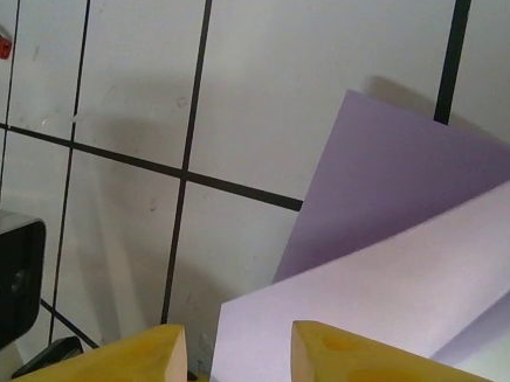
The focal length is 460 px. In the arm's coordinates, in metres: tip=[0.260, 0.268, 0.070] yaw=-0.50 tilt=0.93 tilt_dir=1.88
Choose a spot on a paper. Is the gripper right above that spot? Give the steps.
Paper: at (409, 291)
Going straight down, the gripper lands at: (363, 312)
Gap right in the image: about 0.014 m
Gap up in the image: about 0.006 m
Image right, in the arm's axes = (cos(yaw), sin(yaw)) = (cos(-0.50), sin(-0.50)) = (0.878, -0.479)
Image up, in the arm's axes = (-sin(yaw), cos(yaw)) = (0.479, 0.878)
Move = gap right * image right + gap up * image up = 0.014 * (0.878, -0.479) + 0.006 * (0.479, 0.878) = (0.015, -0.001) m
Target = tip + move = (0.260, 0.268) + (0.015, -0.001) = (0.275, 0.267) m
Length of the move = sqrt(0.015^2 + (-0.001)^2) = 0.015 m
Lined up (within 0.02 m)? 0.015 < 0.02, so yes
